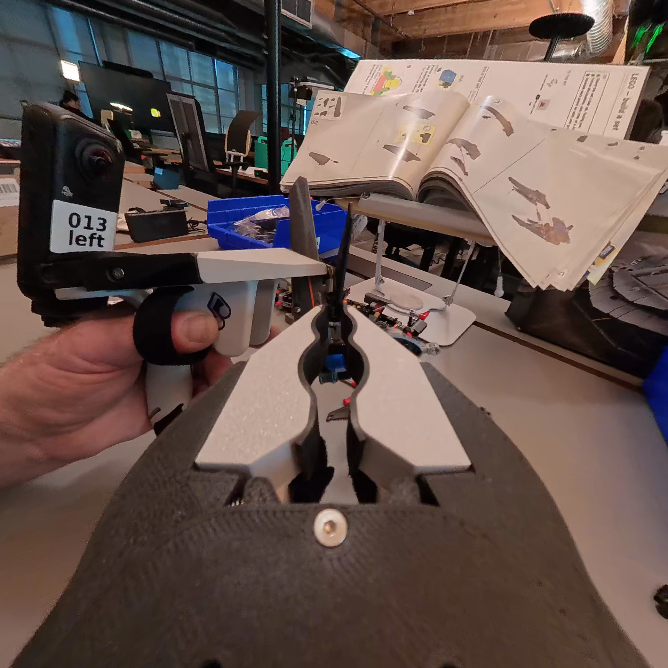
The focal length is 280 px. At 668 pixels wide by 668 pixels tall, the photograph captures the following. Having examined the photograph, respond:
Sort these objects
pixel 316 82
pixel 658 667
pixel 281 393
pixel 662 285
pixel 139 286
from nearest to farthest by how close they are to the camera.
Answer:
pixel 281 393
pixel 139 286
pixel 658 667
pixel 662 285
pixel 316 82

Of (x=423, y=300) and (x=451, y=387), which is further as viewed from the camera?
(x=423, y=300)

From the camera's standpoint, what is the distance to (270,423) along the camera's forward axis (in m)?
0.073

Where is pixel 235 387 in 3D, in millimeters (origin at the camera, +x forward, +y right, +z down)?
(84, -29, 16)

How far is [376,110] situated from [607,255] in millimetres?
392

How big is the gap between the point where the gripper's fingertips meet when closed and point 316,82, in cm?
254.2

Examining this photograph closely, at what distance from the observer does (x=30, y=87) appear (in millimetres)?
4625

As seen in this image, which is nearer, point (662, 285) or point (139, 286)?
point (139, 286)

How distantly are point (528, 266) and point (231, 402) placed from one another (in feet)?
1.229

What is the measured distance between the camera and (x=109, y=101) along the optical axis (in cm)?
463.1

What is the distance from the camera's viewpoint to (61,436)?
15.9 cm

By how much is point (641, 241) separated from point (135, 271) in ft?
1.846

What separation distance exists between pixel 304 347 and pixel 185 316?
3.39 inches

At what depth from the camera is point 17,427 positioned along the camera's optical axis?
0.147m

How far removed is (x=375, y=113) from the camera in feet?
1.491

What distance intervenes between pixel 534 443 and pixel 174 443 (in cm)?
34.6

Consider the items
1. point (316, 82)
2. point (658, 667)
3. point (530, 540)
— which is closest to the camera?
point (530, 540)

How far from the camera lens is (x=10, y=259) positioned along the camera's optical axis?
0.498 metres

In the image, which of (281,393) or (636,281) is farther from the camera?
(636,281)

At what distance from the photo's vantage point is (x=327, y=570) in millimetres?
44

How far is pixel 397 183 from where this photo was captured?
0.378 meters

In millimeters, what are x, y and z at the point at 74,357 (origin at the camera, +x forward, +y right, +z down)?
(143, -132, 12)

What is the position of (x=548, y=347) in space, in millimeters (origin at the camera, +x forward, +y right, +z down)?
(458, 350, 22)

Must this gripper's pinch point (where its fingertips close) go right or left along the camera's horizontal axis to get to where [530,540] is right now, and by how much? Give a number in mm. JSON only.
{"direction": "right", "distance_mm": 35}

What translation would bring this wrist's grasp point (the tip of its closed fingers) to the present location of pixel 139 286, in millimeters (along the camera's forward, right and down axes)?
(-11, -98, -9)

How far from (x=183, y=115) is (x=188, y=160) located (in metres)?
0.209

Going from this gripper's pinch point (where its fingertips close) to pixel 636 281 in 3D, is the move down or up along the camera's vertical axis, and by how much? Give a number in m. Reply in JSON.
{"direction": "up", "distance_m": 0.057}
